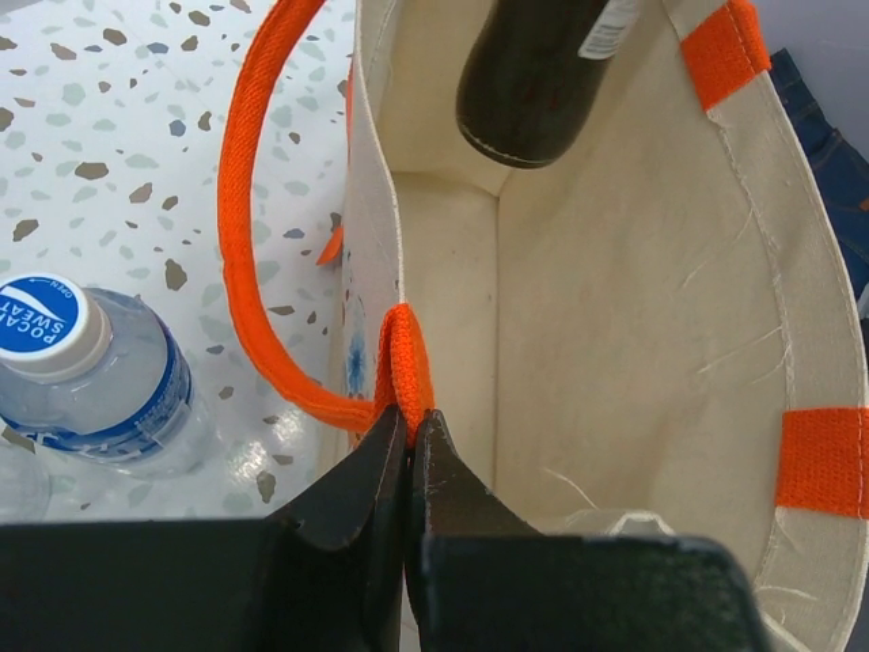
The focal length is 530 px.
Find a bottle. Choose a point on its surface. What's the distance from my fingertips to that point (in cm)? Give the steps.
Where the fingertips would meet: pixel (413, 417), depth ≈ 14.8 cm
Bottle: pixel (95, 372), depth ≈ 17.8 cm
Ahead = object depth - fingertip depth = 17.8 - 14.8 = 3.0 cm
Right of the fingertips ≈ -11.0 cm
Down from the fingertips ≈ -1.0 cm
Straight-line distance = sqrt(ahead^2 + right^2 + down^2) = sqrt(3.0^2 + (-11.0)^2 + (-1.0)^2) = 11.4 cm
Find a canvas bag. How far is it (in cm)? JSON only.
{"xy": [634, 306], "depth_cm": 29.2}
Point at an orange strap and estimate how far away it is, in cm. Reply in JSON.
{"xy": [725, 53], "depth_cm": 23.6}
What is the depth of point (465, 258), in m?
0.44
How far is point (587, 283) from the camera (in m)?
0.33
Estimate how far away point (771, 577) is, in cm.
18.6
